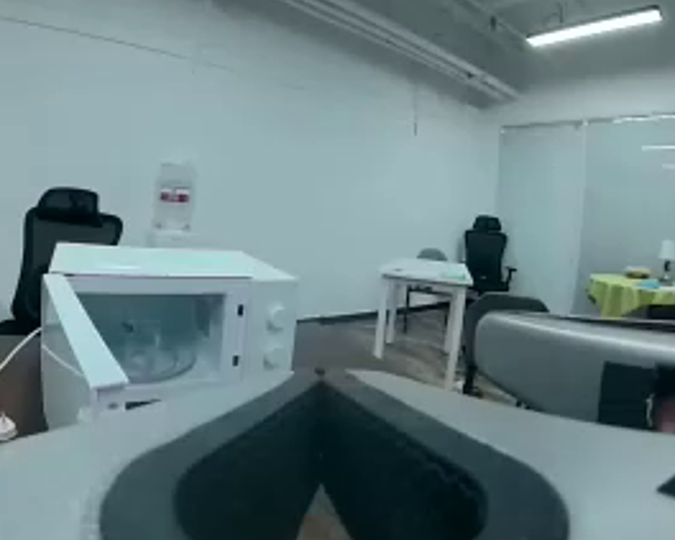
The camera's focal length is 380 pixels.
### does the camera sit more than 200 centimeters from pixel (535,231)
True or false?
true

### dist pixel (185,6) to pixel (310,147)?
roughly 155 centimeters

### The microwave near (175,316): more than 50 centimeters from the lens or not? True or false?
true

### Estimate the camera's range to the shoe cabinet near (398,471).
No shoe cabinet in view, so I can't say.

